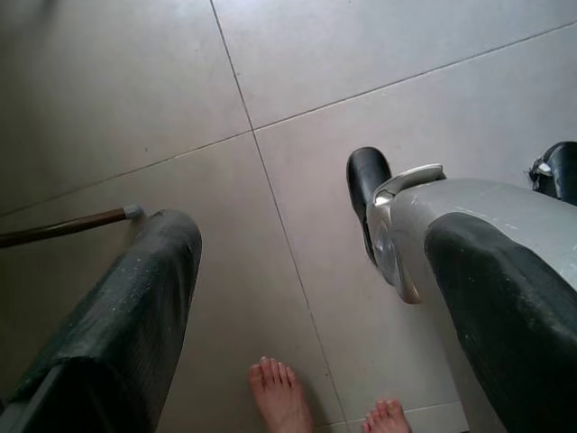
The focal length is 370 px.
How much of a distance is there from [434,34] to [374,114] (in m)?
0.149

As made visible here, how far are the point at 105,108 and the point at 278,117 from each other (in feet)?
1.045

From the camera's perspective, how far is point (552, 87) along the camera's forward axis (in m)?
0.571

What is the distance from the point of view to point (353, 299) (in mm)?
672

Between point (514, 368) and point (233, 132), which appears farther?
point (233, 132)

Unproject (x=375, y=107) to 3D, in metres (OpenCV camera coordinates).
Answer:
(0.133, -0.175, 0.606)

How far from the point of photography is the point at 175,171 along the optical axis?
2.187ft

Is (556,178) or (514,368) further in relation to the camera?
(556,178)

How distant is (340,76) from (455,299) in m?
0.575

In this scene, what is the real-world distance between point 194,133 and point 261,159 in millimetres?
129

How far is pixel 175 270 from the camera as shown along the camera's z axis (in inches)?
3.01

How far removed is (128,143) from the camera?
66.7 cm

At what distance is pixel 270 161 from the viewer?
644 mm

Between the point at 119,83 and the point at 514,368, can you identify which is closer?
the point at 514,368

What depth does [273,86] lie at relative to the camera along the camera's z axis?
618 mm

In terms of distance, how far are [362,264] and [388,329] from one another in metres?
0.133

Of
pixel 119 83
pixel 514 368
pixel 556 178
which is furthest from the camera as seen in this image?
pixel 119 83

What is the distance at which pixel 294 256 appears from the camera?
26.45 inches

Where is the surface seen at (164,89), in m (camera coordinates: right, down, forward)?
(-0.227, -0.217, 0.639)

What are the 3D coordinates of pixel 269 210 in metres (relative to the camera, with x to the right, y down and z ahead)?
(-0.046, -0.006, 0.661)

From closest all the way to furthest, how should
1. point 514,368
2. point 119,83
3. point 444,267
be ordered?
point 514,368 → point 444,267 → point 119,83

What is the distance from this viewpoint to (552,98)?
22.58 inches

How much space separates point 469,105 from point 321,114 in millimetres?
237
